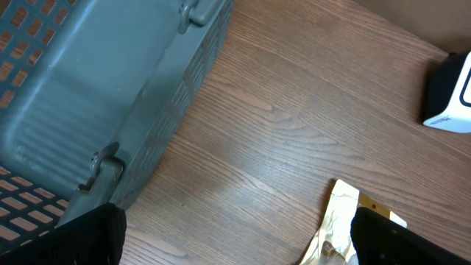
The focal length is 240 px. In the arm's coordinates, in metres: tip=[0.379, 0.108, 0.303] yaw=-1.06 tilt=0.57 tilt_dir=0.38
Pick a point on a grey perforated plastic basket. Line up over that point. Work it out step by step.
Grey perforated plastic basket: at (107, 59)
Where the gripper would land: (220, 172)
Gap right in the picture ≈ -0.195 m
Gap up in the picture ≈ 0.187 m
Picture right, in the arm's axes = (cos(yaw), sin(yaw)) = (cos(-1.06), sin(-1.06)) = (0.489, -0.872)
Picture up, in the arm's axes = (-sin(yaw), cos(yaw)) = (0.872, 0.489)
Move = gap right * picture right + gap up * picture up = -0.195 * (0.489, -0.872) + 0.187 * (0.872, 0.489) = (0.068, 0.261) m
Goal = tip + move = (0.379, 0.108) + (0.068, 0.261) = (0.447, 0.369) m
Length of the move = sqrt(0.068^2 + 0.261^2) = 0.270 m
Lined up already (within 0.02 m)? 0.270 >= 0.02, so no
